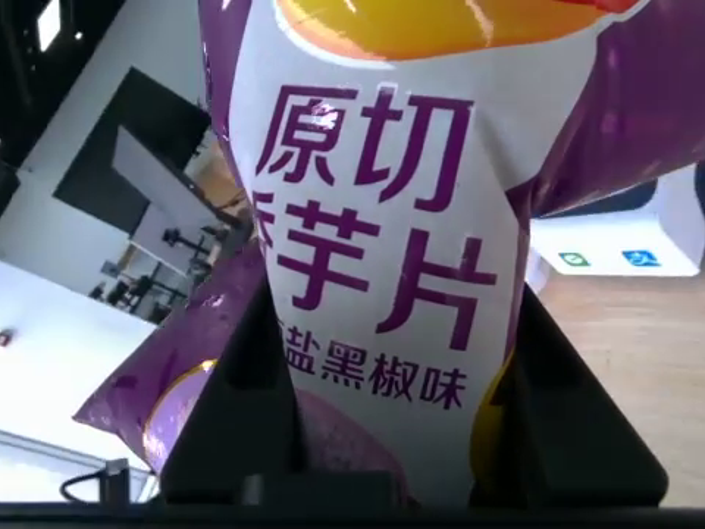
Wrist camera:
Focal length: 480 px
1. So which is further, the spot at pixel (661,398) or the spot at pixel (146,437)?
The spot at pixel (661,398)
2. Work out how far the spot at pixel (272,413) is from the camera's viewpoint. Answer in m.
0.075 m
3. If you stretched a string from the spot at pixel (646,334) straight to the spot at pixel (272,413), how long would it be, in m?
0.272 m
